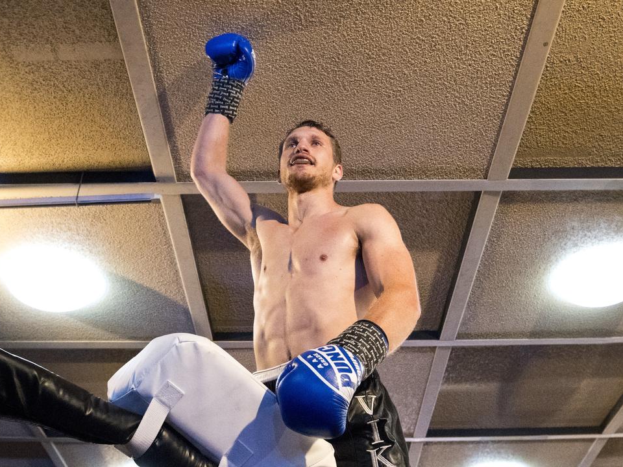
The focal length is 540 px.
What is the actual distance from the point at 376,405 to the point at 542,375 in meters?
2.12

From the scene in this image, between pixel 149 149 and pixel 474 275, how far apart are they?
158 centimetres

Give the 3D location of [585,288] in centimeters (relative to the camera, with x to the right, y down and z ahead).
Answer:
(132, 27, 265)

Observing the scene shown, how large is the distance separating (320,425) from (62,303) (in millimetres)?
1954

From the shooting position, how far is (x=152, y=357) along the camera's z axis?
1.15 meters

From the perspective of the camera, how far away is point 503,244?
2492mm

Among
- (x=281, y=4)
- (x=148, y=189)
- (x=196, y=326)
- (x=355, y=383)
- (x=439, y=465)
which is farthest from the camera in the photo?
(x=439, y=465)

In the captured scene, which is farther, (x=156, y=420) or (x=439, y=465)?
(x=439, y=465)

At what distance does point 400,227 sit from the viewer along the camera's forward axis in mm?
2435

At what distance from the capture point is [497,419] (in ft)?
11.5

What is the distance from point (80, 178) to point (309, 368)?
1.58 meters

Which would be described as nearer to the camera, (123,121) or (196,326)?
(123,121)

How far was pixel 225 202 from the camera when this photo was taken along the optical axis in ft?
6.37

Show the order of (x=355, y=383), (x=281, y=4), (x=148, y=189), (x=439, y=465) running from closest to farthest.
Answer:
(x=355, y=383)
(x=281, y=4)
(x=148, y=189)
(x=439, y=465)

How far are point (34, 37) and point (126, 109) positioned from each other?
379mm

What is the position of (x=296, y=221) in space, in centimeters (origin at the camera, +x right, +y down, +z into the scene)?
(-6, -4, 197)

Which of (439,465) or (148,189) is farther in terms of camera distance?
(439,465)

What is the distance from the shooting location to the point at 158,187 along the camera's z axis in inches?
86.8

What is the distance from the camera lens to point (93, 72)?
1.90 meters

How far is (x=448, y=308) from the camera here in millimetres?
2717

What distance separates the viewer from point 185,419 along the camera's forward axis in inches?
44.9

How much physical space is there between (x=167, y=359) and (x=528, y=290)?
208 cm

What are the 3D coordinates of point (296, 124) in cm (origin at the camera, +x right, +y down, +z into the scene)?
(-6, -42, 209)
